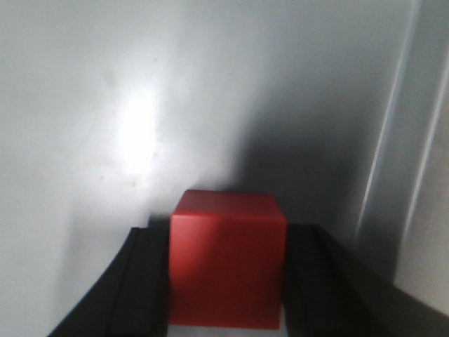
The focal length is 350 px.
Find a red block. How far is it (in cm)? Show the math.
Position in the image: (226, 255)
Edge pixels: (169, 256), (283, 262)
Size in the image = sqrt((283 - 169)**2 + (262 - 256)**2) = 114 px
True size ~ 3.5 cm
Depth = focal length * true size / size in the image = 350 * 3.5 / 114 = 10.7 cm
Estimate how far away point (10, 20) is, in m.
0.140
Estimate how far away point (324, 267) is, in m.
0.101
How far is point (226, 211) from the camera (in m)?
0.111
